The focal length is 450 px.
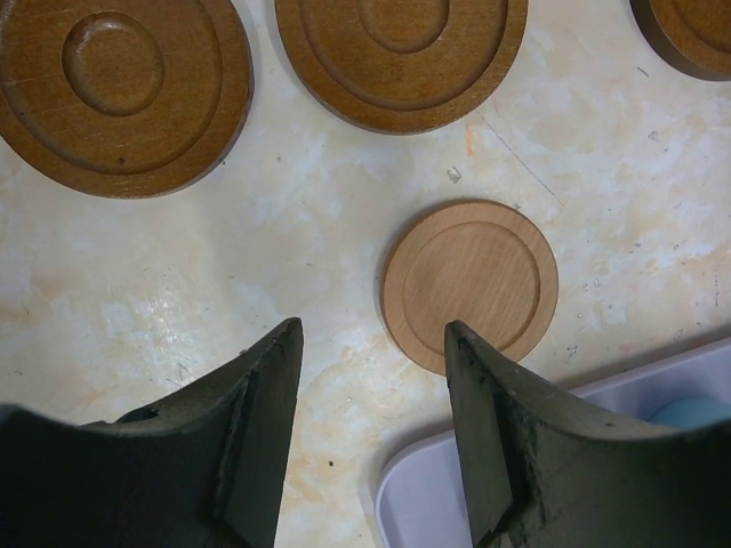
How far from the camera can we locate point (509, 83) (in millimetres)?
209

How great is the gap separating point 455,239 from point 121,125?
0.512 ft

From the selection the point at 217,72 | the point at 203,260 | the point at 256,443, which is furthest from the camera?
the point at 203,260

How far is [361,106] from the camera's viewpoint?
7.64 inches

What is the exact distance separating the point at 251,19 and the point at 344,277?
0.122 metres

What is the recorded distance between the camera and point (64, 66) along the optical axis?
18.3cm

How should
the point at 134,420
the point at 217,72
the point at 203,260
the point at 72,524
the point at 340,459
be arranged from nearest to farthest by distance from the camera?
the point at 72,524 → the point at 134,420 → the point at 217,72 → the point at 203,260 → the point at 340,459

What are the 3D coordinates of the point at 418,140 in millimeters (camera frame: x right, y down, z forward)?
(22, -63, 210)

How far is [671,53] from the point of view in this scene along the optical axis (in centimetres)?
20.7

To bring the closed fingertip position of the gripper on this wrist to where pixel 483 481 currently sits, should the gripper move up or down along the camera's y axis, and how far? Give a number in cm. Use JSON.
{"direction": "down", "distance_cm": 2.6}

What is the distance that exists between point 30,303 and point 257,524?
0.583 ft

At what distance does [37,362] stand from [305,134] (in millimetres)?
168

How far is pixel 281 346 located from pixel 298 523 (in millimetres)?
168

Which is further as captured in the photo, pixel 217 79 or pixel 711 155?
pixel 711 155

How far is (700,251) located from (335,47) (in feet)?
0.698

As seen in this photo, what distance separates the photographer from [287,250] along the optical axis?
0.699 feet

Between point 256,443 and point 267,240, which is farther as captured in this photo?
point 267,240

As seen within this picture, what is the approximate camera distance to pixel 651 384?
0.241m

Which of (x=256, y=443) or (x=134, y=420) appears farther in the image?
(x=256, y=443)

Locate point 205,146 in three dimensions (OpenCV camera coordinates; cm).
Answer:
(-7.1, -5.5, 19.1)

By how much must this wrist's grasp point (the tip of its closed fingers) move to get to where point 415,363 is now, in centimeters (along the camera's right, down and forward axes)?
(2.2, 2.7, 8.0)

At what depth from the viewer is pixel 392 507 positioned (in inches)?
9.43

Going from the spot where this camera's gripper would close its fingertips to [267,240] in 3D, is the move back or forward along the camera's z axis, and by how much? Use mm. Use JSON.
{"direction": "forward", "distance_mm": 62}

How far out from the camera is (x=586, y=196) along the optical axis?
0.729ft

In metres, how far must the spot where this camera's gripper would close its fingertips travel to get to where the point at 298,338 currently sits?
0.025

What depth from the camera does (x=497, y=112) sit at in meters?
0.211

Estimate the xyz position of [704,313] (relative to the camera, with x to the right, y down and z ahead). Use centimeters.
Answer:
(18.2, 2.1, 24.1)
